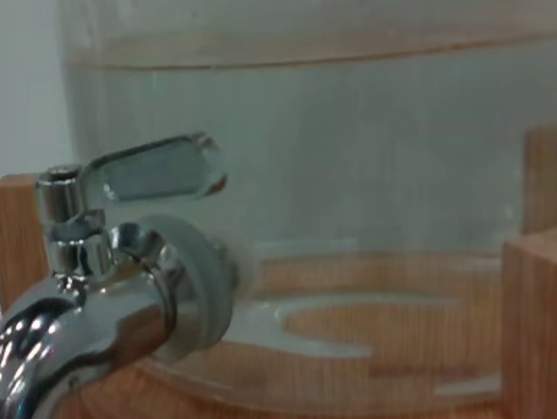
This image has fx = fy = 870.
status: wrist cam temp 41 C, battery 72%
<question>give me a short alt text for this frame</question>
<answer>Close-up of a clear drink dispenser with a chrome tap</answer>
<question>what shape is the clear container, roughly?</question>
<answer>Round, like a cylinder</answer>
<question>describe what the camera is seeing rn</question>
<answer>A close-up of a clear container holding clear liquid, with a shiny metal tap on the left side of the view. Light brown wooden pieces stand around the container, and wood grain shows through near its bottom. The image is a bit blurry.</answer>
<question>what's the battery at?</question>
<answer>The battery is at 72%.</answer>
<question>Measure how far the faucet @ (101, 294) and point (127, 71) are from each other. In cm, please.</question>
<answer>5.0 cm.</answer>
